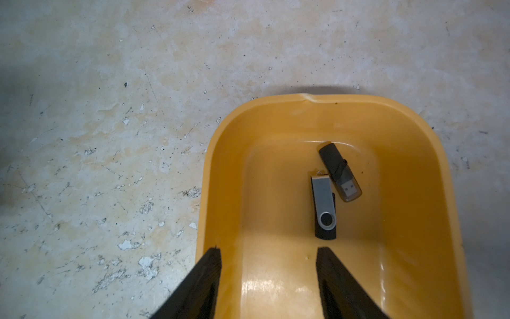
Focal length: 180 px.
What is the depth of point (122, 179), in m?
0.20
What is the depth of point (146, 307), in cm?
17.6
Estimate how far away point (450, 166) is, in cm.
17.5
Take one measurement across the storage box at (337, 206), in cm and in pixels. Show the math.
Physical size ≈ 16.1 cm
Edges: (200, 206), (455, 206)
Size in pixels = 455 - 200 = 255 px
